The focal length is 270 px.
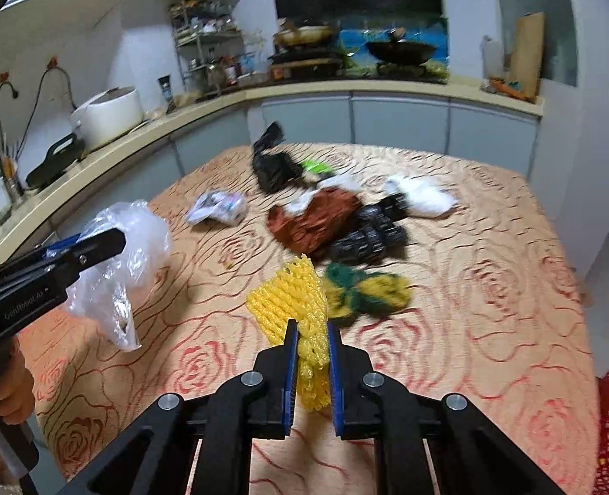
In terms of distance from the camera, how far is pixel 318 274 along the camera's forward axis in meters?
0.237

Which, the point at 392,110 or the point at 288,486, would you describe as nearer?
the point at 288,486

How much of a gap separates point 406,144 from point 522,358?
0.926 meters

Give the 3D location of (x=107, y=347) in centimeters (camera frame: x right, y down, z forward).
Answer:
(-19.3, 9.3, 19.5)

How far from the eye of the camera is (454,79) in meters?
1.047

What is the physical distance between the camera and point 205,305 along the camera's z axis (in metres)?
0.226

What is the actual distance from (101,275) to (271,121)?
103.2 centimetres

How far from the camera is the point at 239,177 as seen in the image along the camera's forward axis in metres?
0.445

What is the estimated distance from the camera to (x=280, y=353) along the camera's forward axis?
0.089 meters

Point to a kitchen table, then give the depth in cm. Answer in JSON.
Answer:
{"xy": [489, 282], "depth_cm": 19.8}

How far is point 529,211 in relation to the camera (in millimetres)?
272

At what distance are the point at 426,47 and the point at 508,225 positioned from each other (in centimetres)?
97.6

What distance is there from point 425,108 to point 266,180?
0.763m

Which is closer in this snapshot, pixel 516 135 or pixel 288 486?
pixel 288 486

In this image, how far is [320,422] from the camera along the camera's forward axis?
0.137 metres

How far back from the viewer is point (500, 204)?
0.292m

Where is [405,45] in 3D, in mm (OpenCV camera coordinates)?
(378, -788, 762)

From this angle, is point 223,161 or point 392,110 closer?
point 223,161

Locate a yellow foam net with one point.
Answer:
[291, 300]
